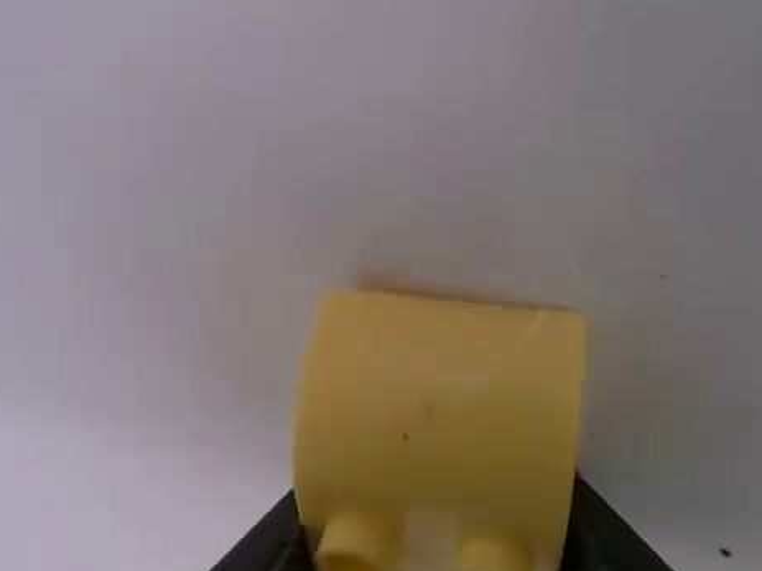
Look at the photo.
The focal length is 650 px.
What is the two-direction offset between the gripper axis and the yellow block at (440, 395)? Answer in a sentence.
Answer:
The move is 0.0 centimetres to the left and 2.9 centimetres up.
